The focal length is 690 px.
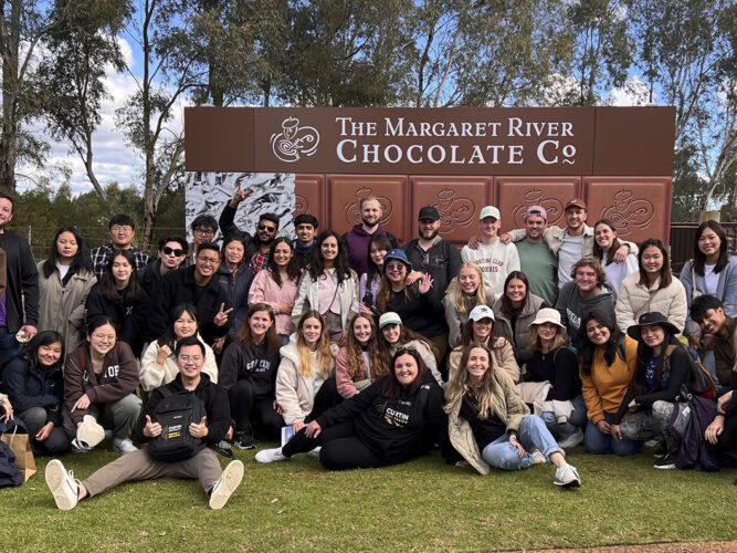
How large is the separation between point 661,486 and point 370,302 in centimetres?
264

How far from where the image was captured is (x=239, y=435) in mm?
5397

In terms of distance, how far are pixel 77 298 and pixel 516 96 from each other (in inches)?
869

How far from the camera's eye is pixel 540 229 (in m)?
6.06

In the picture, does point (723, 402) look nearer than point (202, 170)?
Yes

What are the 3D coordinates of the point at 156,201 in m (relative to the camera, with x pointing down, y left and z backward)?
(-2.52, 7.12, -23.99)

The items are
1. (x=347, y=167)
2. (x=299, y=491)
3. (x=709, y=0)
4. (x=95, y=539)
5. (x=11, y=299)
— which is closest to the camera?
(x=95, y=539)

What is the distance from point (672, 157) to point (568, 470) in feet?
13.8

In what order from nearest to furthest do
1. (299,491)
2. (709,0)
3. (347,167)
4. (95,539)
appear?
(95,539), (299,491), (347,167), (709,0)

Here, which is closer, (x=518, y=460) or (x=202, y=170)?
(x=518, y=460)

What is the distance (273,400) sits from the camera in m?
5.45

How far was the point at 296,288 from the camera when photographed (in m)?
5.88

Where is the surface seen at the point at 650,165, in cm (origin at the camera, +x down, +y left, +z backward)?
(-115, -292, -699)

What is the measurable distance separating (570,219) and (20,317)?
451 centimetres

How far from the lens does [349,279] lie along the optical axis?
581cm

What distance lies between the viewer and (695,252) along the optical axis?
532 centimetres

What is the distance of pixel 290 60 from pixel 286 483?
21215 mm

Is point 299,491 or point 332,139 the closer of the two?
point 299,491

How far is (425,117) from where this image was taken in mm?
7517

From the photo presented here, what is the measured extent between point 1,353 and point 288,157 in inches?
139

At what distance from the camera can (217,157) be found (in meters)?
7.87

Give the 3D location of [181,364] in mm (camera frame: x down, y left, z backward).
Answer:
(566, 1197, -4567)

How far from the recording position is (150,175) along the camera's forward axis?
78.5 ft
